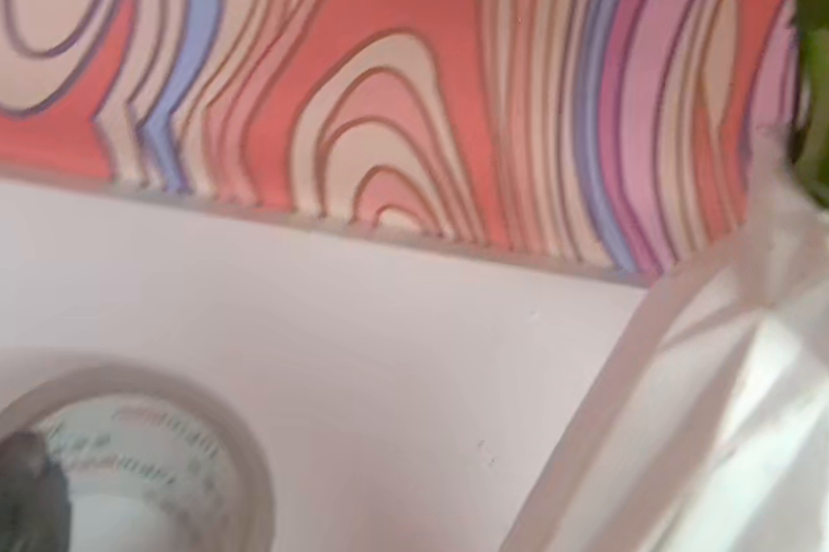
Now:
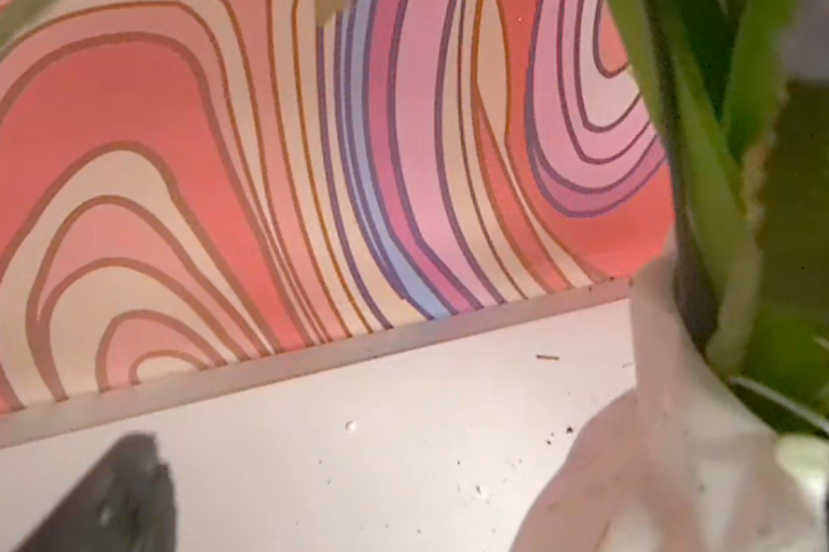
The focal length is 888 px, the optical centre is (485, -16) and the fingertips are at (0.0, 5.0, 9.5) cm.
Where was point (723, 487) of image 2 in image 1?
[785, 247]
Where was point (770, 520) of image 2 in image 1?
[809, 269]
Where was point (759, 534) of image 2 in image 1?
[801, 278]
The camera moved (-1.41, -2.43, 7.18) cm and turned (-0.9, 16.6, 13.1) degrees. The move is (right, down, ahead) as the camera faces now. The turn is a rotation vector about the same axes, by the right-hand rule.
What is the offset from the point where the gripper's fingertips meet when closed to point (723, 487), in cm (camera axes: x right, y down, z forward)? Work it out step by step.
In image 1: (785, 247)
Lens distortion: small
Corrected for the turn = (785, 247) rotated by (0.9, -16.6, -13.1) degrees = (565, 175)
Shift in y = 175 - 487 = -312 px
Pixels from centre = 175 - (-16) = 191 px
Depth = (focal length * move down - pixels from centre * move ahead) / shift = (888 * (-2.43) - 191 * 7.18) / (-312) = (-2157.84 - 1371.38) / (-312) = -3529.22 / (-312) = 11.3 cm
Right of the camera ~ 3.0 cm
Down from the camera ~ 6.0 cm
Offset = (right, down, depth) - fingertips = (3.0, 6.0, 11.3) - (0.0, 5.0, 9.5) = (3.0, 1.0, 1.8) cm
Is that point where the fingertips would close? maybe
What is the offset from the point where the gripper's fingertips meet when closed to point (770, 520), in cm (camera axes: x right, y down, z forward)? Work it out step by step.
In image 1: (809, 269)
Lens distortion: small
Corrected for the turn = (809, 269) rotated by (0.9, -16.6, -13.1) degrees = (589, 188)
Shift in y = 188 - 520 = -332 px
Pixels from centre = 188 - (-16) = 204 px
Depth = (focal length * move down - pixels from centre * move ahead) / shift = (888 * (-2.43) - 204 * 7.18) / (-332) = (-2157.84 - 1464.72) / (-332) = -3622.56 / (-332) = 10.9 cm
Right of the camera ~ 3.5 cm
Down from the camera ~ 6.2 cm
Offset = (right, down, depth) - fingertips = (3.5, 6.2, 10.9) - (0.0, 5.0, 9.5) = (3.5, 1.2, 1.4) cm
Is that point where the fingertips would close? maybe
